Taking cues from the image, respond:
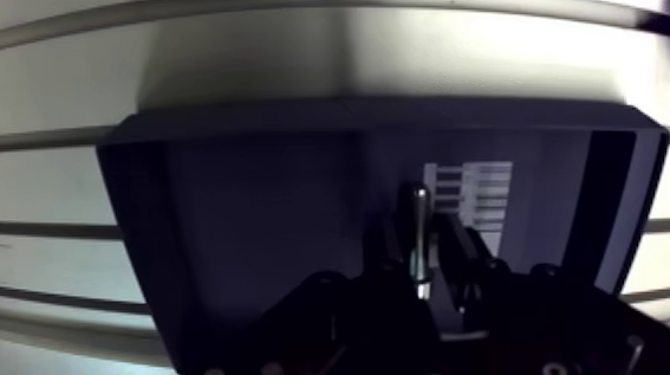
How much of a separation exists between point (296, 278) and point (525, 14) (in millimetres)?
146

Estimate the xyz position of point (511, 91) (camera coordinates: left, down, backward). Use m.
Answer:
(-0.067, -0.037, -0.162)

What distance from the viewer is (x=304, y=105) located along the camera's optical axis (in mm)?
159

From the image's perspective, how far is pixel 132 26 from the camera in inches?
6.02

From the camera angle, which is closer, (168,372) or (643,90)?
(643,90)

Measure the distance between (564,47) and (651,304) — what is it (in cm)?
16.8

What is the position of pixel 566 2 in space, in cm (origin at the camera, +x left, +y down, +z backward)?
(-9.1, -7.3, -15.0)

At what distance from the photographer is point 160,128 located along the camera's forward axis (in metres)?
0.150

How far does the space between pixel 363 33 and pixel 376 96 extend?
0.024 m

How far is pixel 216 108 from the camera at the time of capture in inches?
6.42

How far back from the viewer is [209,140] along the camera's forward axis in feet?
0.559

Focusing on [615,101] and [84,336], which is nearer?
[615,101]

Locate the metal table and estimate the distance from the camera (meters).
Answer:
(313, 69), 0.161 meters

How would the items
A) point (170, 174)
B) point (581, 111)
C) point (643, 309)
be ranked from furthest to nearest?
point (643, 309) > point (170, 174) > point (581, 111)

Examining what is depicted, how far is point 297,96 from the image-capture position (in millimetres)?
166

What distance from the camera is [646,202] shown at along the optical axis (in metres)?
0.148

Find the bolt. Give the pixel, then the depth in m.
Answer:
[421, 224], 0.176 m

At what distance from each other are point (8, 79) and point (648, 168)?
270mm

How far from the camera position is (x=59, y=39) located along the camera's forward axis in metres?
0.154
